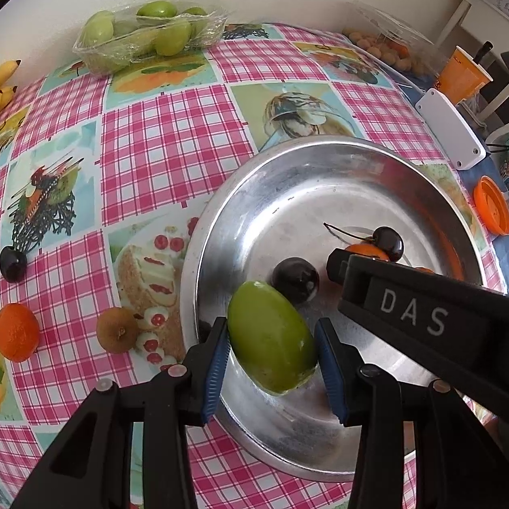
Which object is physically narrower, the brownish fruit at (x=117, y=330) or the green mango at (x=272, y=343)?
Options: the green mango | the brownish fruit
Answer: the brownish fruit
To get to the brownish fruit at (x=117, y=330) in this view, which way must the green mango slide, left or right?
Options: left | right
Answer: left
